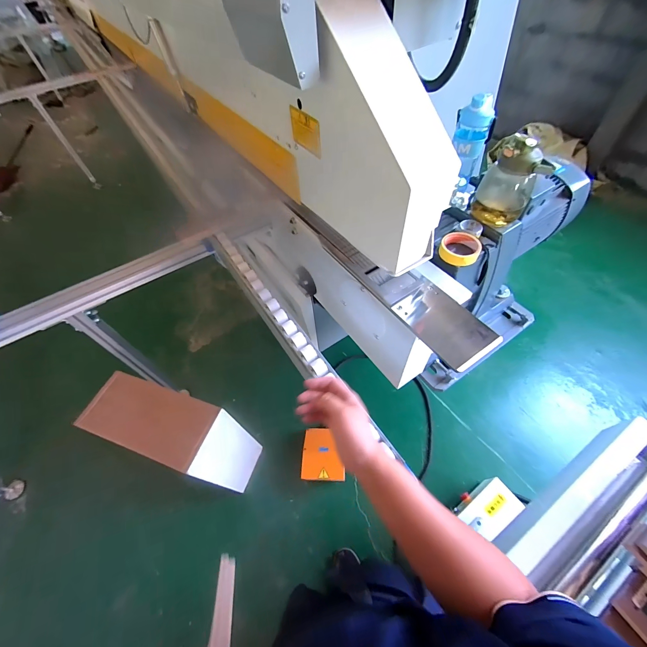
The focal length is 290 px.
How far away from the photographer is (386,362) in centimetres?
83.7

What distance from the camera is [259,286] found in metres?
0.706

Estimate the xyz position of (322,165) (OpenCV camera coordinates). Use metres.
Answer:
(-0.002, -0.358, 0.667)

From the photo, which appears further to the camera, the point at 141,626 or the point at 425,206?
the point at 141,626

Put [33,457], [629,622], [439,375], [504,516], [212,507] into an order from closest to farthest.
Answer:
[629,622] → [439,375] → [504,516] → [212,507] → [33,457]

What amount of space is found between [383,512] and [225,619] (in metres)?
0.512

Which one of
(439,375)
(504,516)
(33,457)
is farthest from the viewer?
(33,457)

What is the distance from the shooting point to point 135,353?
1.181m

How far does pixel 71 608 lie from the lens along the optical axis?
1214 mm

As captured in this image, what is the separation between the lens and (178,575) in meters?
1.166

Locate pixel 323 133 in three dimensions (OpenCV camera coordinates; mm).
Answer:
(0, -388, 602)

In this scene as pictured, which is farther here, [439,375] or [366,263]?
[439,375]

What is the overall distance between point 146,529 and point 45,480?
611 mm

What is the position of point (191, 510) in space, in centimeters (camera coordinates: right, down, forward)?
(-56.6, 80.1, 125.9)

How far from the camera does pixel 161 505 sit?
127.8 cm

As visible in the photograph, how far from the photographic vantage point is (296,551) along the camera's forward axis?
3.900ft

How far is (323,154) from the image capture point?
2.105 ft

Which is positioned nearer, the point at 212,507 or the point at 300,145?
the point at 300,145

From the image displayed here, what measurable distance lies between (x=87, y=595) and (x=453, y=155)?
6.716ft

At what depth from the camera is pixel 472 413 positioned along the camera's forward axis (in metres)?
1.465

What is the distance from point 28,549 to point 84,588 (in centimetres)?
29.5

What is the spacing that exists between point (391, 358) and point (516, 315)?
1.938 ft

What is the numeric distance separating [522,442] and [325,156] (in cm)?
156.3
